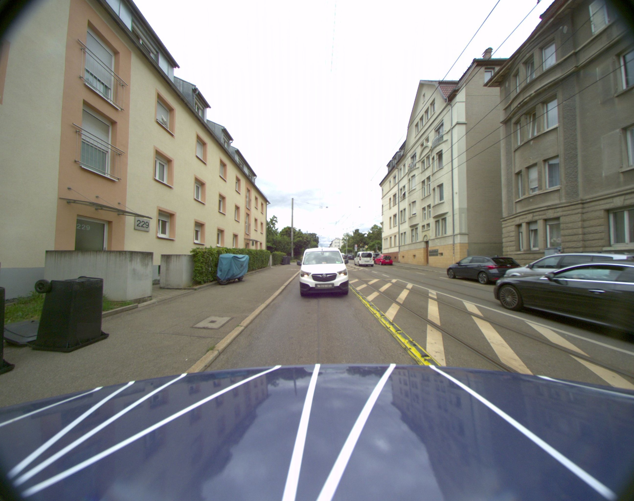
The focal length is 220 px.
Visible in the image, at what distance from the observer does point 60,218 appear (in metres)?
6.31

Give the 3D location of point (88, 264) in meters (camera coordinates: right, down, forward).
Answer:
(-5.63, 0.29, 5.46)

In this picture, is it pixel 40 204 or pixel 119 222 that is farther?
pixel 119 222

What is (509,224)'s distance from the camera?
14.4 m

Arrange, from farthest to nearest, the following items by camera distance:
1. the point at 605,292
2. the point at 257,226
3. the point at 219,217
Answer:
1. the point at 257,226
2. the point at 219,217
3. the point at 605,292

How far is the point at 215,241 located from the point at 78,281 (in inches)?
414

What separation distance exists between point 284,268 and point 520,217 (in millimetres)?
17907

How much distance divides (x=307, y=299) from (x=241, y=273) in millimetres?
4020

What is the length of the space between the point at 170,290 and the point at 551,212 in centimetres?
1815

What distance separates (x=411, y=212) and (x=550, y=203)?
664 inches

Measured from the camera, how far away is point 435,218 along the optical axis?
2278cm

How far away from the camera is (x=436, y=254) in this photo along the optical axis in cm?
2272

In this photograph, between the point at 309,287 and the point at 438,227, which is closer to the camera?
the point at 309,287

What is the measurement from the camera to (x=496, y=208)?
1908cm

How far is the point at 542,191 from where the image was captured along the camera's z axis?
12.0m

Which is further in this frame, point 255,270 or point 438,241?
point 438,241

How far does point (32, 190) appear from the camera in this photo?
568cm

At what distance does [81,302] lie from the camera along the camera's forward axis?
3.34 meters

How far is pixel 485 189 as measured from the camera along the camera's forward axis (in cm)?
1914

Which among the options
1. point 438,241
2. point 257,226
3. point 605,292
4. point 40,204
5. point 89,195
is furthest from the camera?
point 257,226

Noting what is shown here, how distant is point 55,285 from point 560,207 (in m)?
19.7

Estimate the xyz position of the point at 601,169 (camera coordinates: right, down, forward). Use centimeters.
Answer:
(1254, -370, 985)

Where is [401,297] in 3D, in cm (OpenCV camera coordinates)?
(319, 170, 855)
